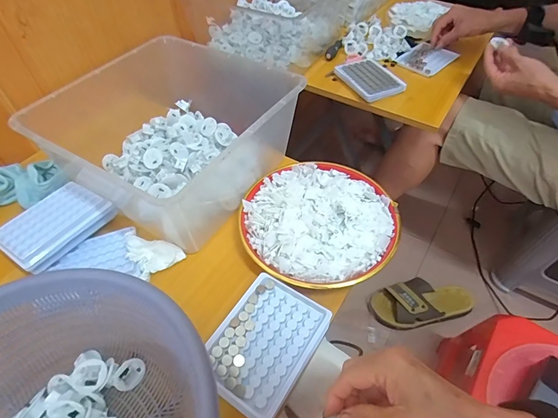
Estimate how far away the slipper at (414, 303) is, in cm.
92.0
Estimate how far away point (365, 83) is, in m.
0.738
